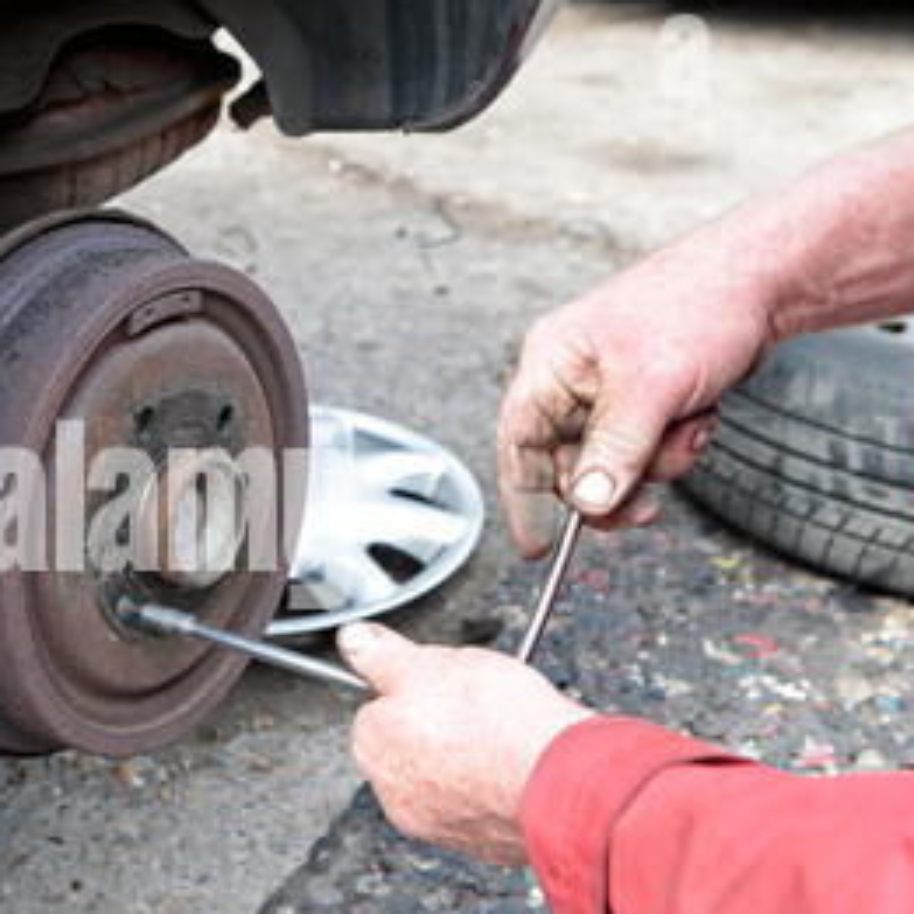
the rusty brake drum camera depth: 41.8 inches.
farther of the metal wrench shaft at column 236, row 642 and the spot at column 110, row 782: The spot at column 110, row 782.
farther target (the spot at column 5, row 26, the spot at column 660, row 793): The spot at column 5, row 26.
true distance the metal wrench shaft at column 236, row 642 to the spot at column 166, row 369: 5.4 inches.
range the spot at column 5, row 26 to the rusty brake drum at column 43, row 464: 10.8 inches.
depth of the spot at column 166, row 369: 43.8 inches.
